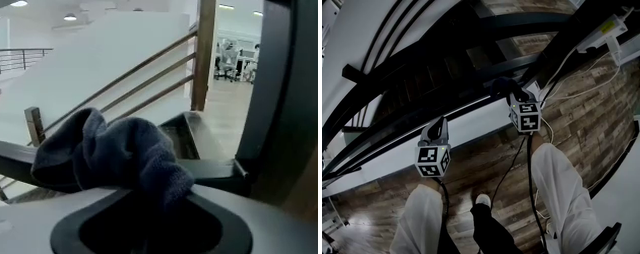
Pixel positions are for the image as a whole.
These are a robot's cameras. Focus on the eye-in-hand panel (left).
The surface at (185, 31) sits 4.2 ft from the camera.
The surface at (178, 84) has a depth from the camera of 4.8 ft.
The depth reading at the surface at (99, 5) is 14.6 ft.
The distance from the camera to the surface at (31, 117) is 5.2 ft.
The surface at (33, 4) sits 12.5 ft from the camera.
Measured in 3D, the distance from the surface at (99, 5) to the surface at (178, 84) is 18.2 ft.
